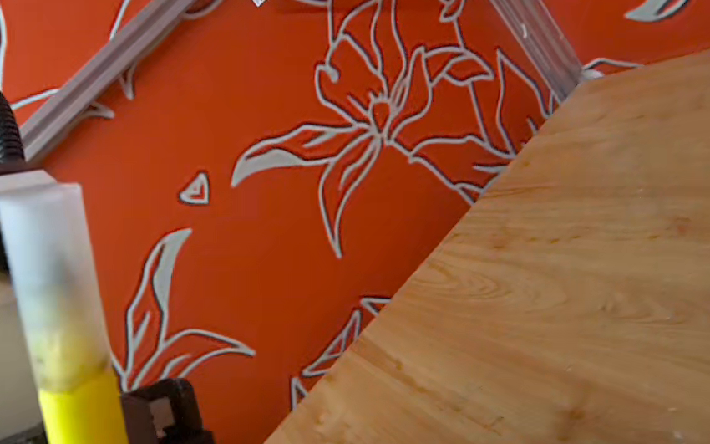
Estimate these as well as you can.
**Question:** How much farther from the viewer is point (544, 283) than point (542, 378)? (Unit: metres)
**Answer:** 0.091

**Question:** How far is point (48, 289) from me, looking through this camera? (Unit: metres)
**Answer:** 0.098

**Question:** Now determine: point (157, 399) or point (368, 13), which is farther from the camera?
**Answer:** point (368, 13)

